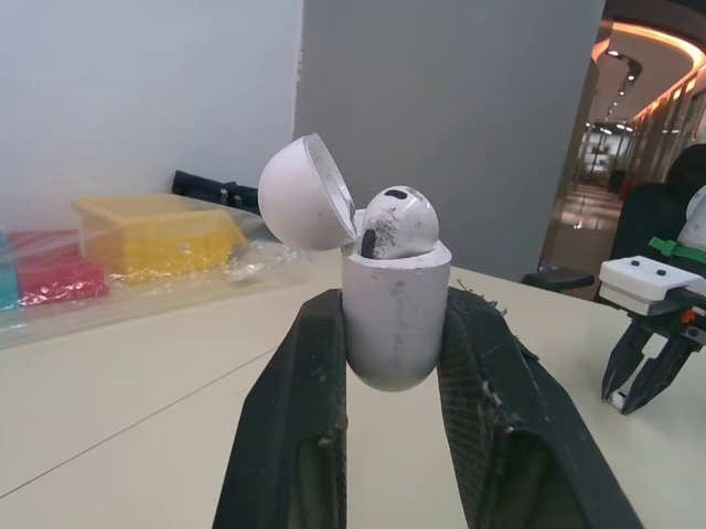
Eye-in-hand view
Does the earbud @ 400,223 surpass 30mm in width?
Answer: no
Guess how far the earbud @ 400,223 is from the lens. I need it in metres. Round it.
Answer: The earbud @ 400,223 sits about 0.08m away.
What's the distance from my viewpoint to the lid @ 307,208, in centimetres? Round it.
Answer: It's about 7cm away.
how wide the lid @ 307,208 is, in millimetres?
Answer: It's about 17mm across.
